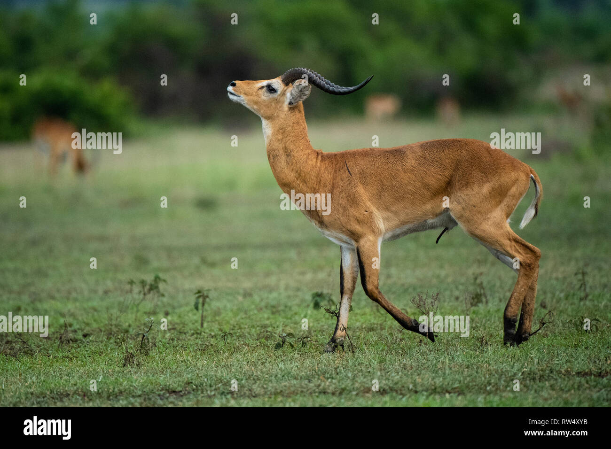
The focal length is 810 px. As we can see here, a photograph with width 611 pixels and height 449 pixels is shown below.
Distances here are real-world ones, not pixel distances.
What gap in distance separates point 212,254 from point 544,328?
676 cm

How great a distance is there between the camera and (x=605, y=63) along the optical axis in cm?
3706

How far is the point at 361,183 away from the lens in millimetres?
7094

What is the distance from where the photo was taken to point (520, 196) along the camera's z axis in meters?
6.94

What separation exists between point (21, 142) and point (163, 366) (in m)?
23.4

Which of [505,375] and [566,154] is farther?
[566,154]

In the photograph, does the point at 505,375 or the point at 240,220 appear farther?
the point at 240,220

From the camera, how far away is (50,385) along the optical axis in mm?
6367

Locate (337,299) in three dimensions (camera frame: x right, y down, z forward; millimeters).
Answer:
(383, 897, 9641)

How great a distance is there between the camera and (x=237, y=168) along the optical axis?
867 inches

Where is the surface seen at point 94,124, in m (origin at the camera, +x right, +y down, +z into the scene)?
(-7.84, -3.71, 30.16)

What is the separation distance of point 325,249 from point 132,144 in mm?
17117

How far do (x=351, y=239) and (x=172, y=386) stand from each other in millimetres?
1956

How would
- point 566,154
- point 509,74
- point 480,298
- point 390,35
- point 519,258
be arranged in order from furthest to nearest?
1. point 390,35
2. point 509,74
3. point 566,154
4. point 480,298
5. point 519,258

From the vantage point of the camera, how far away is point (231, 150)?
24984 mm

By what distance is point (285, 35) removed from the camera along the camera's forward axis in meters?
42.4

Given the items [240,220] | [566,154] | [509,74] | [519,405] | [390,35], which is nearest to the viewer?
[519,405]

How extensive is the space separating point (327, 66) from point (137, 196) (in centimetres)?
2036

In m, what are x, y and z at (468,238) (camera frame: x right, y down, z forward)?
(2.68, 0.24, 13.34)

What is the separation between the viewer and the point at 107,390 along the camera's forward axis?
20.4ft

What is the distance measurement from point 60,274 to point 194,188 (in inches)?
345

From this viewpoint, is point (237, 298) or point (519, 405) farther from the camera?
point (237, 298)

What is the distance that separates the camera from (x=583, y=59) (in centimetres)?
3947
